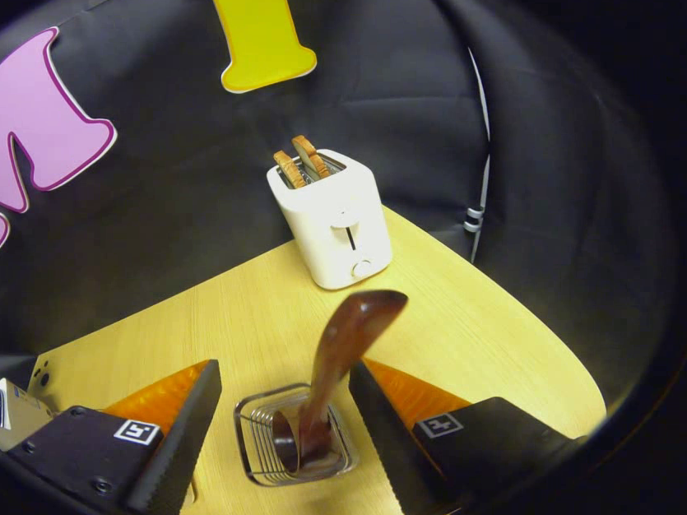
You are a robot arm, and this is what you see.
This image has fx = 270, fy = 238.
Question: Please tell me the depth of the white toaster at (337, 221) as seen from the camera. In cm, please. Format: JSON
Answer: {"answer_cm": 29.7}

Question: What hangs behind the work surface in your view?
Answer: Black sheeting

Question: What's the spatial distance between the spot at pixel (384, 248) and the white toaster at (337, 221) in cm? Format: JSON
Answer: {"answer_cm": 9.2}

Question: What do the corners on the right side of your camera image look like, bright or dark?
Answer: Dark

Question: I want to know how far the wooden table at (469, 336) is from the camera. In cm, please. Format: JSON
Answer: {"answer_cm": 27.4}

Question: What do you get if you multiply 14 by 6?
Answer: Multiplying 14 by 6 gives 84.

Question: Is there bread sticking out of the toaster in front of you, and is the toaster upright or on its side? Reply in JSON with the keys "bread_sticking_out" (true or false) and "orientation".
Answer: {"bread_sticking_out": true, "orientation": "upright"}

